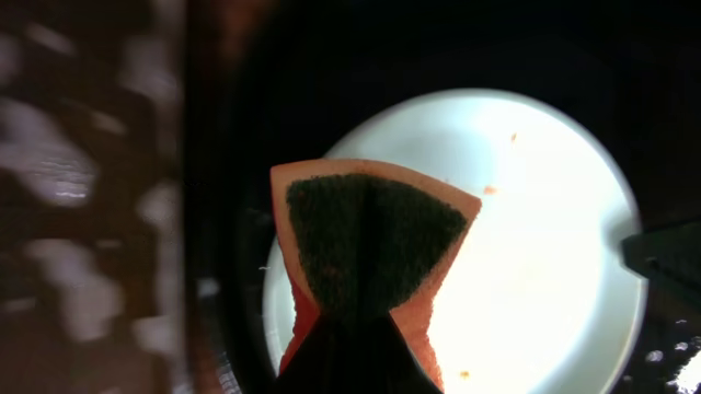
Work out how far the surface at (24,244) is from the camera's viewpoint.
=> Its depth is about 15.3 cm.
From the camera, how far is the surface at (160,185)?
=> 15.9 cm or so.
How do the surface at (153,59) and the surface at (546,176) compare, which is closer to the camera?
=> The surface at (153,59) is nearer.
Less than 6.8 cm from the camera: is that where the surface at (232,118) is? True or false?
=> false
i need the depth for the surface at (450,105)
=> That's 17.3 cm.
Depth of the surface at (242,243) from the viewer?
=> Depth: 16.5 cm.
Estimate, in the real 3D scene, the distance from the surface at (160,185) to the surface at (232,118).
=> ~4.4 cm
